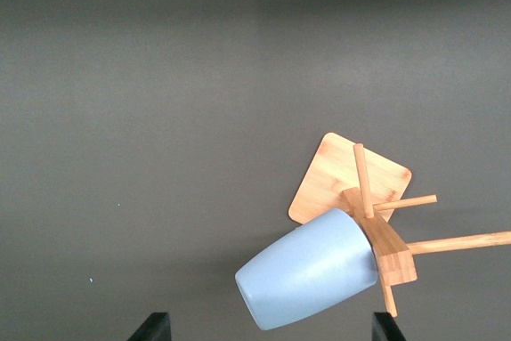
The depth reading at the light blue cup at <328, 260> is 278 millimetres.
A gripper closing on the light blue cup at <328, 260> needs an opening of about 69 millimetres.
